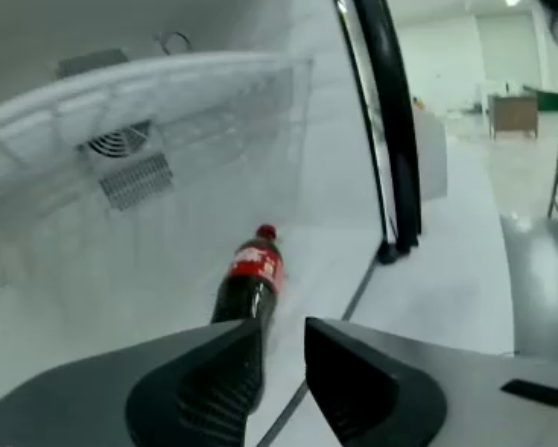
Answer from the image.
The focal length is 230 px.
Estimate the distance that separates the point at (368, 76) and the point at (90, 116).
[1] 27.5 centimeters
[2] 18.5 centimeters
1
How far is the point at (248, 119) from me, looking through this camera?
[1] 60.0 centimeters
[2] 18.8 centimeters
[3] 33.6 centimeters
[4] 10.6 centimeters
3
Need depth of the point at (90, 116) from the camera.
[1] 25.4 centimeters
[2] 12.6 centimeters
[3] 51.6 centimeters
2
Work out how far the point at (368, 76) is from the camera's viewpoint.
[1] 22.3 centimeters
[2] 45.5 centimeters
1
